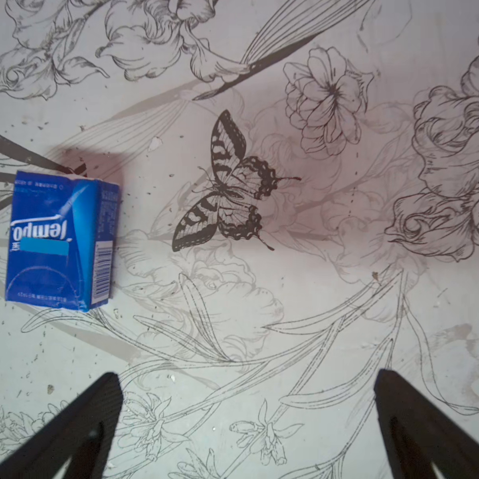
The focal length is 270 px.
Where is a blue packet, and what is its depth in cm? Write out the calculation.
Location: (64, 208)
Edge pixels: (54, 307), (68, 176)
Size in pixels = √((68 − 54)² + (307 − 176)²) = 132 px
True size ≈ 7.2 cm
Depth = focal length × true size / size in pixels = 270 × 7.2 / 132 = 14.7 cm
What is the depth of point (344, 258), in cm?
17.0
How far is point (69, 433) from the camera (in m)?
0.070
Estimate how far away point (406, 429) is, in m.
0.078
